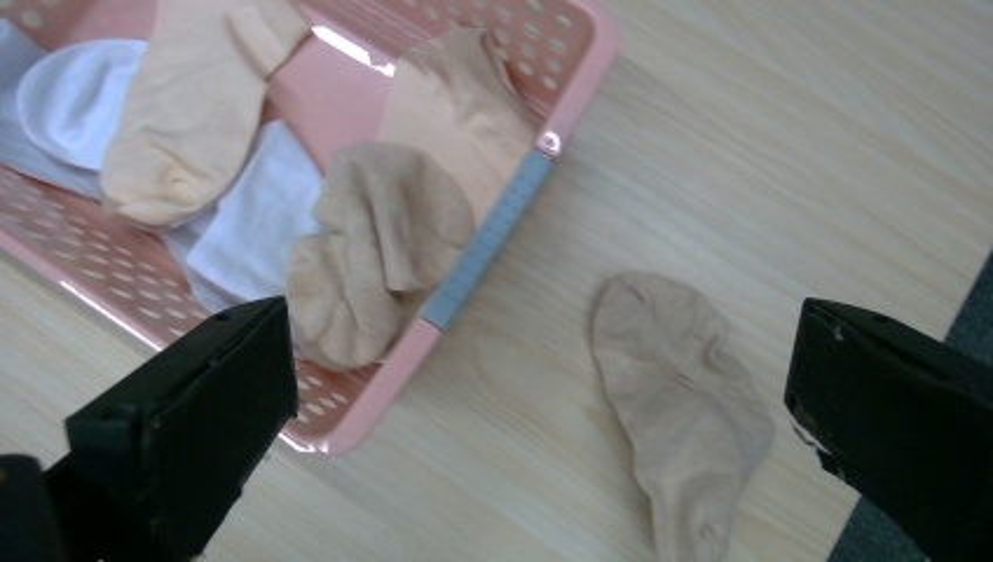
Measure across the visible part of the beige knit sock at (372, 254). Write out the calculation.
True size ~ 11.8 cm
Edges: (319, 362), (422, 155)
Size in pixels = sqrt((422 - 319)**2 + (362 - 155)**2) = 231 px
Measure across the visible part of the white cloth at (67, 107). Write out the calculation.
True size ~ 6.9 cm
Edges: (52, 152), (91, 39)
Size in pixels = sqrt((91 - 52)**2 + (152 - 39)**2) = 120 px
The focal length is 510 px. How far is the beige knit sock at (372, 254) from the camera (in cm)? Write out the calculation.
Distance = focal length * true size / size in pixels = 510 * 11.8 / 231 = 26.1 cm
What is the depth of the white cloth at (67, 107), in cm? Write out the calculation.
Distance = focal length * true size / size in pixels = 510 * 6.9 / 120 = 29.3 cm
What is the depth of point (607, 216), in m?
0.281
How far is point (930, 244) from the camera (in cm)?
27.9
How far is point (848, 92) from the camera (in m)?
0.289
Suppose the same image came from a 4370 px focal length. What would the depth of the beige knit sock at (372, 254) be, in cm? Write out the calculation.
Distance = focal length * true size / size in pixels = 4370 * 11.8 / 231 = 223.2 cm
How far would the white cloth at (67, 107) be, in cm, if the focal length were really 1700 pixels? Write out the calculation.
Distance = focal length * true size / size in pixels = 1700 * 6.9 / 120 = 97.8 cm
